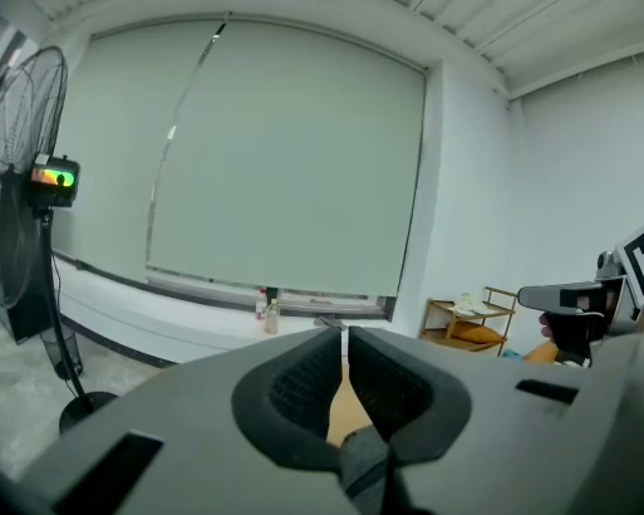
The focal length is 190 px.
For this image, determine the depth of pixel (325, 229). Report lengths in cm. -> 134 cm.
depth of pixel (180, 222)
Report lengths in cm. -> 118 cm.
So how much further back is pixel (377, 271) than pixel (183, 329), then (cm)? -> 37 cm.
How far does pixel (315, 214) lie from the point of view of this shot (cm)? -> 131 cm.
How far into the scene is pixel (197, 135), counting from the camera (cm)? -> 108 cm.
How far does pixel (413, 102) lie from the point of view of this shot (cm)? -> 126 cm.
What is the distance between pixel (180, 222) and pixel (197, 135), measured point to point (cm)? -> 63 cm.
